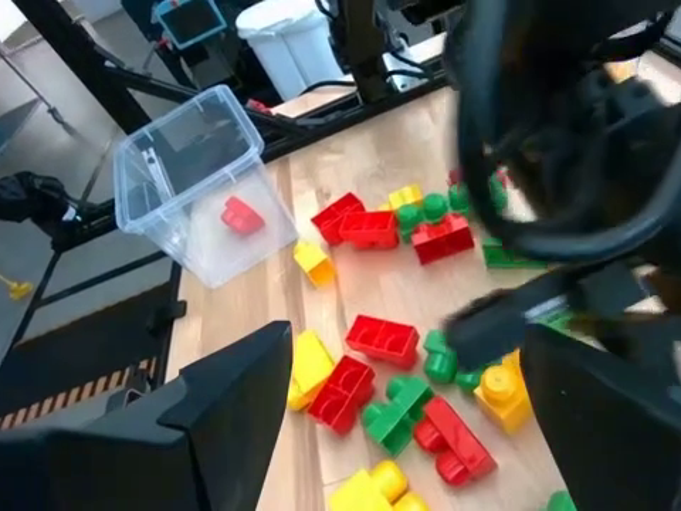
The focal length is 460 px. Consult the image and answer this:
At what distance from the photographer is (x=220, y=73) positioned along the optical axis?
285.6cm

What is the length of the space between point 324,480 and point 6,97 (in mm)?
5360

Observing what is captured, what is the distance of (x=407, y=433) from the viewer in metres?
0.38

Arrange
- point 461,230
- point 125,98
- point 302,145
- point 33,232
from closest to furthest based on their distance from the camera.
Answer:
point 461,230 → point 125,98 → point 302,145 → point 33,232

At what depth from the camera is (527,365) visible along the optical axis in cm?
10.1

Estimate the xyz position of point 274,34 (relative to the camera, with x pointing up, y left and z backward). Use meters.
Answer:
(1.061, 0.315, -2.223)

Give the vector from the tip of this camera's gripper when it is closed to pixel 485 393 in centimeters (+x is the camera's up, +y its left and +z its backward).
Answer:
(-8.7, -9.4, -23.5)

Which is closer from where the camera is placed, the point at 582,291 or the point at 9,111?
the point at 582,291

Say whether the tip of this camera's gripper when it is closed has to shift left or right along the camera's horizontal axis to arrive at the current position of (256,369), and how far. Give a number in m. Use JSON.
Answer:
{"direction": "left", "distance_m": 0.032}

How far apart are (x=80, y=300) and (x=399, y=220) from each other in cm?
237.3

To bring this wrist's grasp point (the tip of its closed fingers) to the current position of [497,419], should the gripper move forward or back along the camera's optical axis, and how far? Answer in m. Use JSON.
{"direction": "forward", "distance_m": 0.245}

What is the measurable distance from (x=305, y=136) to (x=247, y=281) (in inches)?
11.43

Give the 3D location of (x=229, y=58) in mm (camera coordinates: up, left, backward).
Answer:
(1183, 667, -2797)

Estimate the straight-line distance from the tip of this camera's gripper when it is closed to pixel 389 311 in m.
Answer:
0.38

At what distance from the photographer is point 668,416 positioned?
6.0cm

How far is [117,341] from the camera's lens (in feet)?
6.78

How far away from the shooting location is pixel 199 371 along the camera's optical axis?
0.249 ft

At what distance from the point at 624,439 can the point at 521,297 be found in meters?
0.11

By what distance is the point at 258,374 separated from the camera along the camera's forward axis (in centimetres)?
8.1

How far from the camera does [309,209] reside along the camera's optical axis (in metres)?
0.66

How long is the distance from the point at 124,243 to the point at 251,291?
2.35m

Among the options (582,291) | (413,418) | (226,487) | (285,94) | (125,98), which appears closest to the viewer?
(226,487)

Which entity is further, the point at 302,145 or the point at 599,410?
the point at 302,145

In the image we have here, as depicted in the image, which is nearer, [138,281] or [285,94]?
[138,281]

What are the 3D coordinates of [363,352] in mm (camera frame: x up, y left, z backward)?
(-94, -23, -440)

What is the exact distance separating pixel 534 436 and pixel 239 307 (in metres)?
0.37

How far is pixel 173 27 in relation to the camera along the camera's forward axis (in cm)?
249.5
